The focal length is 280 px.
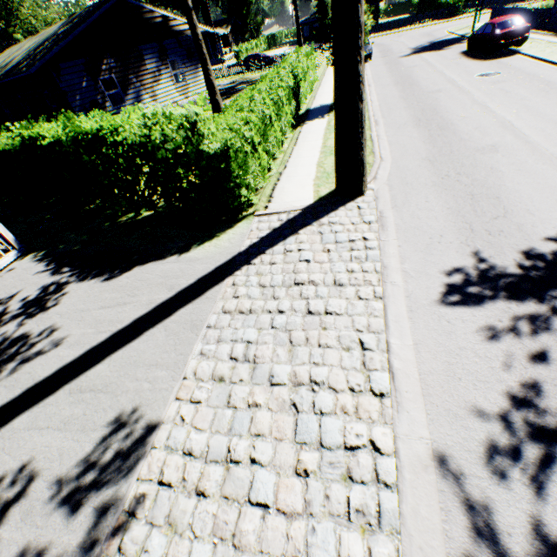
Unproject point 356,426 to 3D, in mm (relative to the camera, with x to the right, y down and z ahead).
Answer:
(993, 1881, 3551)

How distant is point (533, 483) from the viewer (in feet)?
9.48

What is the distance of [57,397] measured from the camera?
477 cm

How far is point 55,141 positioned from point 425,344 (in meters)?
11.6

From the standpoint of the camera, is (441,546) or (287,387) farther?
(287,387)

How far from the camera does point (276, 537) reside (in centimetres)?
290

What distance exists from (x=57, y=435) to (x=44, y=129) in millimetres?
8848

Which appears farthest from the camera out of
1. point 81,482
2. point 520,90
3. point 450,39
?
point 450,39

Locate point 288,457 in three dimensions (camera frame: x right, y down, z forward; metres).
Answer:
(0.12, 2.19, 3.41)

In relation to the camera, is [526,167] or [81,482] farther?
[526,167]

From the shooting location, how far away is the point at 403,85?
53.5 feet

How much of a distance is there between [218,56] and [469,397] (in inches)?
3012

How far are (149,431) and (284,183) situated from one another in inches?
304

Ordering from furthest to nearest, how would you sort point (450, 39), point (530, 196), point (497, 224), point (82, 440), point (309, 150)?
point (450, 39), point (309, 150), point (530, 196), point (497, 224), point (82, 440)

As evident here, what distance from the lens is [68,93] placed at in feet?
49.4

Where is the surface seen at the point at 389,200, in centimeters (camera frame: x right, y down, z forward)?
(294, -207, 739)

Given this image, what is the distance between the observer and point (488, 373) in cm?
376

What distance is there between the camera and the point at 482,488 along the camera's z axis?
9.61 feet

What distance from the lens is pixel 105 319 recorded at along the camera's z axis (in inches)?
236

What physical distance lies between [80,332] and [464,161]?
35.9 feet

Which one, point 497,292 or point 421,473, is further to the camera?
point 497,292

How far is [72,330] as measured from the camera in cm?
595

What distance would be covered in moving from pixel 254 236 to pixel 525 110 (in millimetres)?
11280
